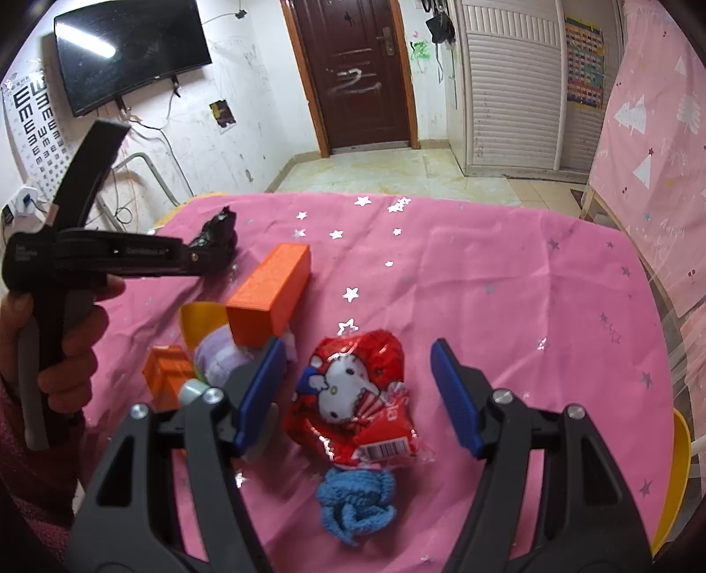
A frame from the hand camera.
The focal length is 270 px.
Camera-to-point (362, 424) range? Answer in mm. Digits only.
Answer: 99
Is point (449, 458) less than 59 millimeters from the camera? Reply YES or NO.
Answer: NO
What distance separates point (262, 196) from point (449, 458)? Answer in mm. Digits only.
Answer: 326
